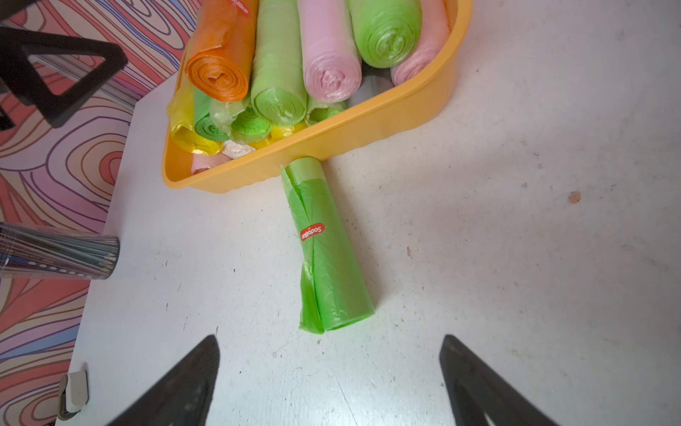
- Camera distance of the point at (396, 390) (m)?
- Roughly 0.184 m.
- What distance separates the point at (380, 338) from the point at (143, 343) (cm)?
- 38.5 cm
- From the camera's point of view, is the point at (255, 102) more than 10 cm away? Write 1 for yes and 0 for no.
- 1
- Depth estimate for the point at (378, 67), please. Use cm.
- Around 19.3 cm.
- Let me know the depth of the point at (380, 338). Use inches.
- It's about 7.8 in away.
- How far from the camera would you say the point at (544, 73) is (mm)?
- Maybe 181 mm.
